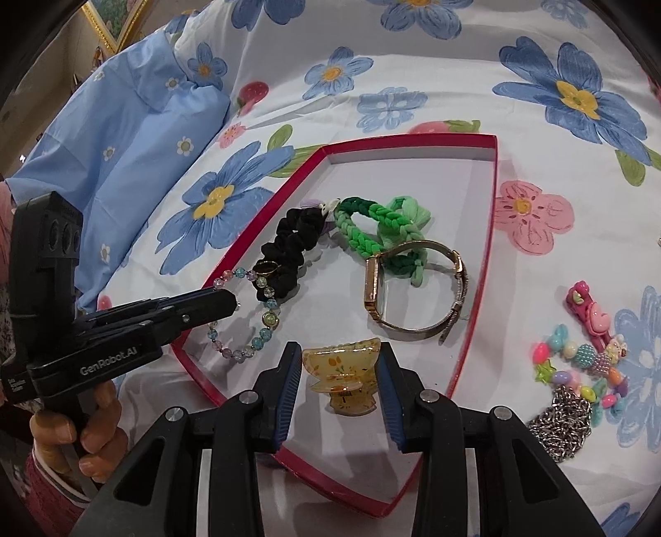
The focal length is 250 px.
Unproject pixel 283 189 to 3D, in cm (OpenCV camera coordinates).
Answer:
(-5.7, -10.3, 26.2)

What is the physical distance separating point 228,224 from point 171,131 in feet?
1.36

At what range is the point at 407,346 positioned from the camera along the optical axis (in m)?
0.14

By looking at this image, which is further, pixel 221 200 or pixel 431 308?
pixel 221 200

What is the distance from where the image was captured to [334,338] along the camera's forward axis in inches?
6.30

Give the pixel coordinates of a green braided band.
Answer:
(380, 231)

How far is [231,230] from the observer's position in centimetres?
29.0

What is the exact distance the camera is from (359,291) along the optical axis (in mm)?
174

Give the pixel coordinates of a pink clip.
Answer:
[591,314]

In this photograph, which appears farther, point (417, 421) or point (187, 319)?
point (187, 319)

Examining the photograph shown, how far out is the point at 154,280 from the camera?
0.31 metres

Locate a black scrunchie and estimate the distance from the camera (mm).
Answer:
[289, 244], 199 mm

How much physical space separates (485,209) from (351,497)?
0.20 metres

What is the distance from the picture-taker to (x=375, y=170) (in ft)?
0.82

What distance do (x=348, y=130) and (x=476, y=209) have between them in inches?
9.64

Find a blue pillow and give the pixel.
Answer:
(124, 136)

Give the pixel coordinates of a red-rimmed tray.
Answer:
[487, 214]

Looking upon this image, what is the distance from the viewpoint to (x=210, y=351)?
19.5 cm

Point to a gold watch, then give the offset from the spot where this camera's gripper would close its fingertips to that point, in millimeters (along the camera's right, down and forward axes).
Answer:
(413, 289), offset (48, -33, 27)

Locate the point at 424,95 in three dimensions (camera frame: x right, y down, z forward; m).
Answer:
(0.125, -0.265, 0.270)

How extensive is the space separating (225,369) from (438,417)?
16.4cm

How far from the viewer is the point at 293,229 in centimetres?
21.7
